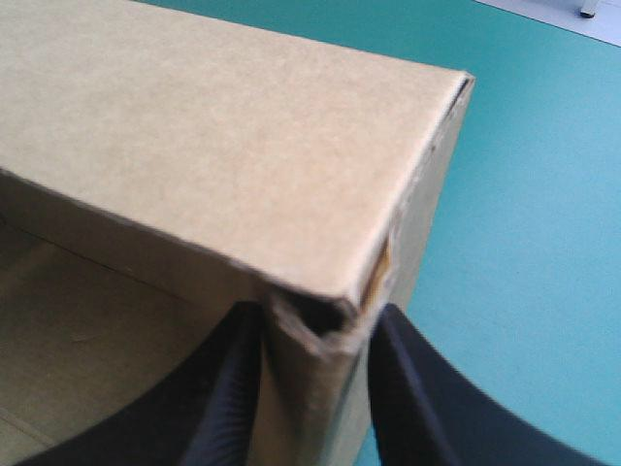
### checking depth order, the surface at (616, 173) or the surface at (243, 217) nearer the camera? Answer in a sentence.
The surface at (243, 217) is the nearer one.

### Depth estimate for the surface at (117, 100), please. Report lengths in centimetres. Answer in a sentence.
Its depth is about 13.2 cm.

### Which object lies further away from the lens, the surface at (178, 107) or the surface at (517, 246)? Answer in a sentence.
The surface at (517, 246) is farther.

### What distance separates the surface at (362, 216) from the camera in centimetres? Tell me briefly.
Estimated at 10.0 cm.

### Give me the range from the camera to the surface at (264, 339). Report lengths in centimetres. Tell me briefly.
Around 11.3 cm.

